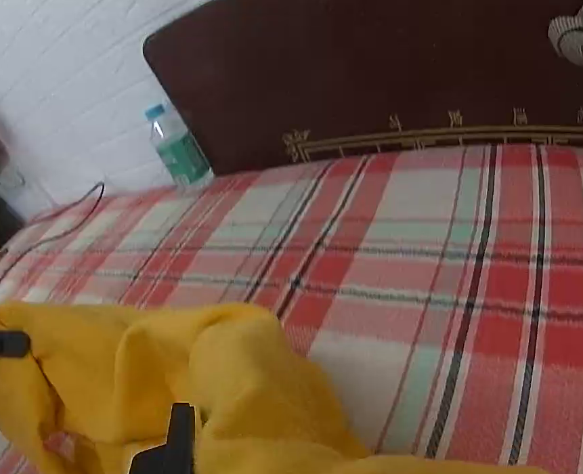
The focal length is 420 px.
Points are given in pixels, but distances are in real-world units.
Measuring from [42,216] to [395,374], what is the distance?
1102 mm

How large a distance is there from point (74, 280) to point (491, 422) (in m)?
0.597

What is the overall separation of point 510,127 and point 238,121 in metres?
0.360

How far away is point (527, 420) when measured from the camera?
0.194 meters

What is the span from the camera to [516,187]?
0.342 m

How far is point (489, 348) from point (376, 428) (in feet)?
0.292

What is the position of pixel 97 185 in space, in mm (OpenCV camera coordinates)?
(-436, -129, 885)

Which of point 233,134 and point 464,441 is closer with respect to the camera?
point 464,441

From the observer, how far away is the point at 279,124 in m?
0.554

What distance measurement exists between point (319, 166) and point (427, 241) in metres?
0.218

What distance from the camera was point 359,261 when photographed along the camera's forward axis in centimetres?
35.5

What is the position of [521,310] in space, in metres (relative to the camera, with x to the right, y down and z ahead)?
(0.159, 0.042, 0.252)

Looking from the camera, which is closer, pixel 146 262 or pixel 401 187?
pixel 401 187

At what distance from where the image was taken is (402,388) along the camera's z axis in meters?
0.245

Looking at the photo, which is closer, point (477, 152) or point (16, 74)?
point (477, 152)

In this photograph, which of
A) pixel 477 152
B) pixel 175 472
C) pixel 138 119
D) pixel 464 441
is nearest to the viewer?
pixel 175 472

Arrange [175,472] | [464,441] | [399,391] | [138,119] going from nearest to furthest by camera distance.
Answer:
[175,472], [464,441], [399,391], [138,119]

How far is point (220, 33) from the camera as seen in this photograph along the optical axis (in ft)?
1.600

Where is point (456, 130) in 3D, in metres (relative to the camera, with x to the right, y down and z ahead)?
(0.188, -0.123, 0.438)

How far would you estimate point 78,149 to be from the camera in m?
0.818

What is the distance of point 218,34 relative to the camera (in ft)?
1.606

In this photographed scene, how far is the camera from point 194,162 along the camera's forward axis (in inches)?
25.54

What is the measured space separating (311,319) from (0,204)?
1.349m
